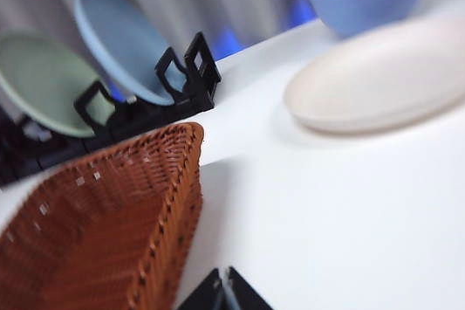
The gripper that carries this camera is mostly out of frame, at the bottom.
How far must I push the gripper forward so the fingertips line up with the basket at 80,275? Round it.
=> About 20 cm, forward only.
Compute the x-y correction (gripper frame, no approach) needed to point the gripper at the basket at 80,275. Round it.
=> Go 13 cm left and 12 cm down.
